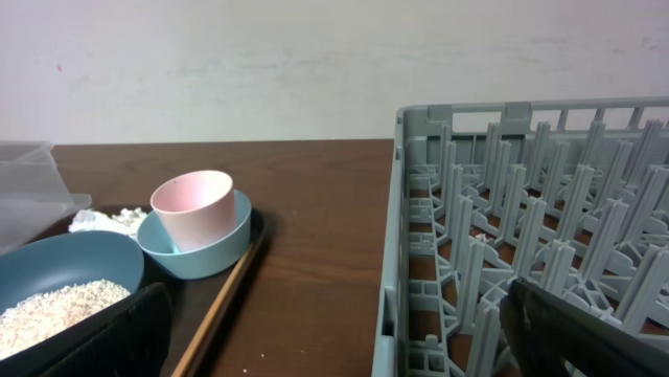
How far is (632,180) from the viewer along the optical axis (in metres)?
0.378

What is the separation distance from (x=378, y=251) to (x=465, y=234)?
0.345 feet

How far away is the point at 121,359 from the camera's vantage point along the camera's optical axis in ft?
0.260

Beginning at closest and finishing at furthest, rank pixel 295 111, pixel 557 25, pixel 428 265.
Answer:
pixel 428 265 → pixel 557 25 → pixel 295 111

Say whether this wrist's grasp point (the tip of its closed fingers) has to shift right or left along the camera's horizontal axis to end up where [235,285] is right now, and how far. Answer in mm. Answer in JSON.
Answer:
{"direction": "left", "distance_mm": 91}

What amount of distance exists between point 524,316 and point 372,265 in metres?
0.265

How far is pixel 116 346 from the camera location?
0.076 meters

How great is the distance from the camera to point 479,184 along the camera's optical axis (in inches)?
16.79

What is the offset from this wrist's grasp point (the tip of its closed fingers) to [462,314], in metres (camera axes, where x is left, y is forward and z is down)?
(-0.099, 0.160, 0.061)

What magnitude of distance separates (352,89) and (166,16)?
13.73 inches

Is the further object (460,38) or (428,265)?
(460,38)

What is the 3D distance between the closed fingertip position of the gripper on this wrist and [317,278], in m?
0.246

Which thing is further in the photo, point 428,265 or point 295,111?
point 295,111

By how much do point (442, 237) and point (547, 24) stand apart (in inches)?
14.56

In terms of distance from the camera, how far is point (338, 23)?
1.758ft

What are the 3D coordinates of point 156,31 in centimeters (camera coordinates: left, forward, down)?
(31.4, 60.3, -27.8)

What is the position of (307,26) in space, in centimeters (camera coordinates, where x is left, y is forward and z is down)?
(3.8, 54.8, -26.0)

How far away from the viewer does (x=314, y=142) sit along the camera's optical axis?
2.071 ft

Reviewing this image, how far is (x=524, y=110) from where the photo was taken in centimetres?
41.7

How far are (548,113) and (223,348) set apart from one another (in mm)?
468

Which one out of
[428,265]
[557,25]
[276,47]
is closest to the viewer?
[428,265]

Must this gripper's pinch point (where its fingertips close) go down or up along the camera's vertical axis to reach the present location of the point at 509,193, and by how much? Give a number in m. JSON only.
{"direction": "up", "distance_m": 0.029}

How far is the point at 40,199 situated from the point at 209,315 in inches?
13.44

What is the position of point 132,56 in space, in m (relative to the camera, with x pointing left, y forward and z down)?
(0.376, 0.635, -0.247)

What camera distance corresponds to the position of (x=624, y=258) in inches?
11.44

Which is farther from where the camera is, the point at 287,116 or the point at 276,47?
the point at 287,116

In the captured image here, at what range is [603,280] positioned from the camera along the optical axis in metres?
0.275
